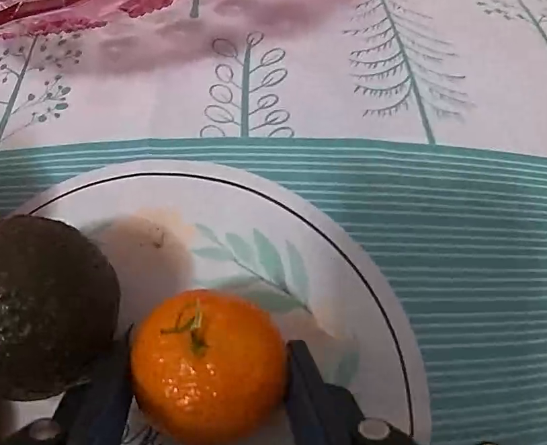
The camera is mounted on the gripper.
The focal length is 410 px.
The distance between the lens and the mandarin at 209,366 is 9.4 centimeters.
The depth at the printed white circle at 347,251 is 14.6 centimeters.
The surface at 26,430 and the surface at 376,312 differ in depth, and the closer of them is the surface at 26,430.
From the viewpoint of this photo, the avocado at 18,304 is 8.5 centimeters away.
